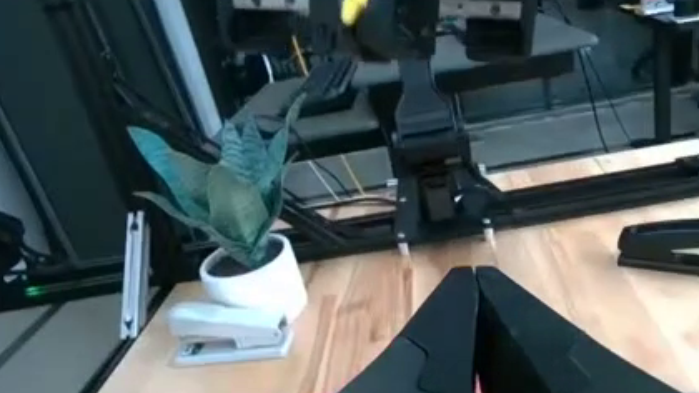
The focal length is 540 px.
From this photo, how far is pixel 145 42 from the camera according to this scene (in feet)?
10.46

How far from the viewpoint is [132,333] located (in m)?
0.65

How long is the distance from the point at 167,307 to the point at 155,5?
3065 millimetres

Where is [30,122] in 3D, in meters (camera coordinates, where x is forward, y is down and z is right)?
(2.793, -0.353, -1.497)

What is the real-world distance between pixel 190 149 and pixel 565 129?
2935mm

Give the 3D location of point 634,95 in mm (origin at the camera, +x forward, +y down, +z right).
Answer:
(3343, -671, 1897)

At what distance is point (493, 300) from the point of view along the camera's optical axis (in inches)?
3.31

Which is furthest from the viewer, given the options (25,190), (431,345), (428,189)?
(25,190)

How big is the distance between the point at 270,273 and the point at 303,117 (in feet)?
1.99

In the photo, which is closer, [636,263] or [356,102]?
[636,263]

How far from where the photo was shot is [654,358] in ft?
1.32

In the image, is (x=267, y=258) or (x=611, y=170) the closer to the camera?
(x=267, y=258)

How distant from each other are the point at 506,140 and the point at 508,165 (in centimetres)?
38.0

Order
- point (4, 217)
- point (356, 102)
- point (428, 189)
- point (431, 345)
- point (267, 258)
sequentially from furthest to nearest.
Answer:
point (356, 102) → point (4, 217) → point (428, 189) → point (267, 258) → point (431, 345)

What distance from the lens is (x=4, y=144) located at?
280.1cm

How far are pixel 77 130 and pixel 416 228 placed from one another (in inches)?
103.25

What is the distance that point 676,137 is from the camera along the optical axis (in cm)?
274.2

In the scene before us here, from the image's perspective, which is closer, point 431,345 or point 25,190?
point 431,345

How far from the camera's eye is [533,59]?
930 mm

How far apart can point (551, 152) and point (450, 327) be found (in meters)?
3.03

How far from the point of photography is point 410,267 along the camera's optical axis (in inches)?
24.72

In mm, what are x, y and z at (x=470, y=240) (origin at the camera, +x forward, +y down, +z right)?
(649, 54, 149)

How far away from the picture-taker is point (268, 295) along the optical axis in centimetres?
56.2
